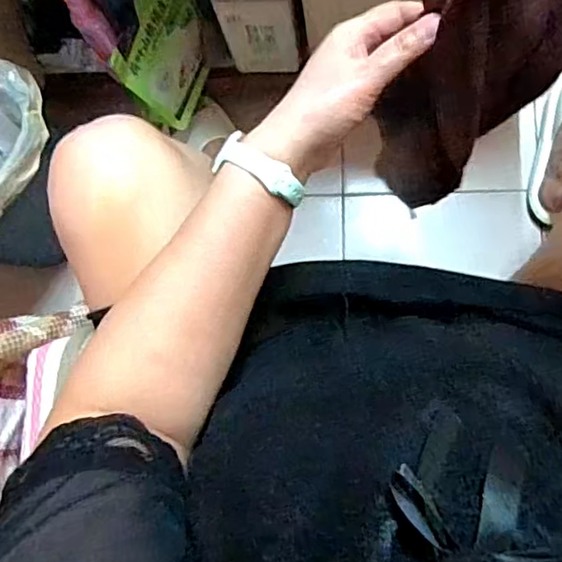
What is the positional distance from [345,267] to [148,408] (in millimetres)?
211

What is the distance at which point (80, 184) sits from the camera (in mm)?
441

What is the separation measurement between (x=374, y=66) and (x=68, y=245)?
0.272m

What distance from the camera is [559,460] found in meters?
0.268

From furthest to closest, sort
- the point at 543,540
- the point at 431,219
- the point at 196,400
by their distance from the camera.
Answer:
the point at 431,219 > the point at 196,400 > the point at 543,540

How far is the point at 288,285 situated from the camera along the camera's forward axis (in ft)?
1.569

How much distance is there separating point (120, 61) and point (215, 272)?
0.432m

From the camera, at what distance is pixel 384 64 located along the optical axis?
1.212 ft

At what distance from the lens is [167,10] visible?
73.6cm

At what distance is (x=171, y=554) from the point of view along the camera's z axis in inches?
10.61

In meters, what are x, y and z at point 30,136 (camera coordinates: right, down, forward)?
(-0.297, -0.173, 0.681)

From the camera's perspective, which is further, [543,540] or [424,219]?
[424,219]

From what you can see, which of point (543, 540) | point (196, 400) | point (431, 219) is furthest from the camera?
point (431, 219)

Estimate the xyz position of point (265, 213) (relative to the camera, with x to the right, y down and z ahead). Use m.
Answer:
(-0.011, -0.047, 0.386)

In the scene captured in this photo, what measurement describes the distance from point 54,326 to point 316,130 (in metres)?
0.439

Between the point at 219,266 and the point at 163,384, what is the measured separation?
80 millimetres

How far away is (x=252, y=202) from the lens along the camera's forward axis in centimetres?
38.0

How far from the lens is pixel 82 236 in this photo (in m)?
0.453

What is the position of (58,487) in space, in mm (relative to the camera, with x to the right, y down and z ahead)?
(-109, 99, 291)

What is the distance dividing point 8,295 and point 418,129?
0.783 metres

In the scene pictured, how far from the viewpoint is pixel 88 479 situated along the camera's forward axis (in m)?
0.298
